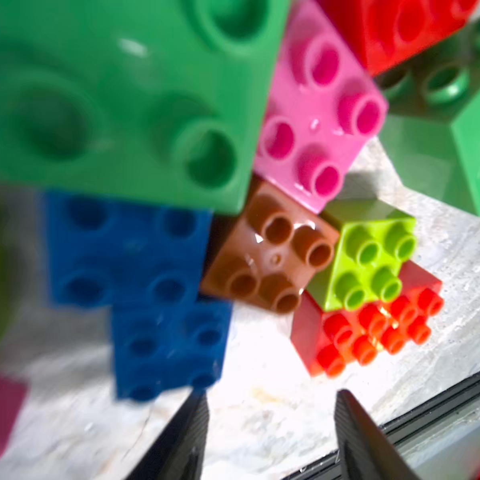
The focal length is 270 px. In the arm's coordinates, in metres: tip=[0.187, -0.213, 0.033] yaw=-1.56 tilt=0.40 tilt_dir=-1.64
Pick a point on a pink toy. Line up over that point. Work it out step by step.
Pink toy: at (328, 105)
Going straight down, the gripper lands at: (247, 339)
Error right in the picture: about 0.018 m
Error up in the picture: about 0.087 m
Picture right, in the arm's axes = (cos(yaw), sin(yaw)) = (cos(-1.56), sin(-1.56)) = (0.011, -1.000)
Picture up, in the arm's axes = (-sin(yaw), cos(yaw)) = (1.000, 0.011)
Move = error right * picture right + error up * picture up = 0.018 * (0.011, -1.000) + 0.087 * (1.000, 0.011) = (0.087, -0.017) m
New position = tip + move = (0.187, -0.213) + (0.087, -0.017) = (0.274, -0.230) m
Distance to move = sqrt(0.087^2 + (-0.017)^2) = 0.089 m
Lined up before moving (within 0.02 m)? 0.089 >= 0.02, so no
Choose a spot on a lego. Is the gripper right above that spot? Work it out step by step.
Lego: at (469, 129)
Going straight down, the gripper lands at: (247, 339)
Error right in the picture: about 0.056 m
Error up in the picture: about 0.080 m
Picture right, in the arm's axes = (cos(yaw), sin(yaw)) = (cos(-1.56), sin(-1.56)) = (0.011, -1.000)
Picture up, in the arm's axes = (-sin(yaw), cos(yaw)) = (1.000, 0.011)
Move = error right * picture right + error up * picture up = 0.056 * (0.011, -1.000) + 0.080 * (1.000, 0.011) = (0.081, -0.055) m
New position = tip + move = (0.187, -0.213) + (0.081, -0.055) = (0.268, -0.268) m
Distance to move = sqrt(0.081^2 + (-0.055)^2) = 0.098 m
Lined up (within 0.02 m)? 0.098 >= 0.02, so no
